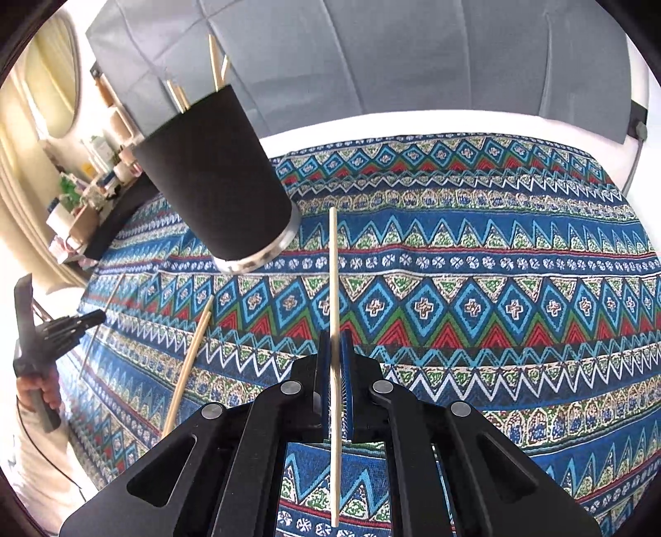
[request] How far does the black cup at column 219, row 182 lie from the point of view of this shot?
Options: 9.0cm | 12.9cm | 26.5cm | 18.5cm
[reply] 18.5cm
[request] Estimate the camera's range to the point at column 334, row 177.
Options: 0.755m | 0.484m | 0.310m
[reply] 0.310m
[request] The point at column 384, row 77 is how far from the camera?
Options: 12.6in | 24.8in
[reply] 12.6in
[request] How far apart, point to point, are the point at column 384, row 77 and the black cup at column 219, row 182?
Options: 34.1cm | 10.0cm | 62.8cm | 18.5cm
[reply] 34.1cm
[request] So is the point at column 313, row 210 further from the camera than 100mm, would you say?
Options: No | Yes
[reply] Yes
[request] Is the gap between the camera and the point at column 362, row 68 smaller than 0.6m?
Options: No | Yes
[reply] Yes
